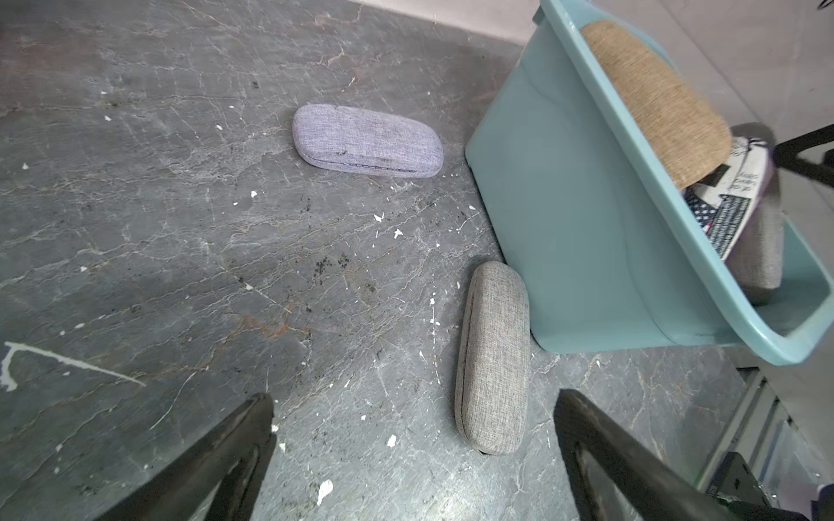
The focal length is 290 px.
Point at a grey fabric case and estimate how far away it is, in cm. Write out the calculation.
Position in the image: (345, 138)
Edges: (292, 132), (442, 151)
Apparent size = sqrt((442 - 292)**2 + (151 - 132)**2) = 151 px
True size ~ 15.4 cm
Depth = focal length * true size / apparent size = 290 * 15.4 / 151 = 29.6 cm
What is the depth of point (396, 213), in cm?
30.8
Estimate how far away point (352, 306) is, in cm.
24.8
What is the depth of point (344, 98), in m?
0.342
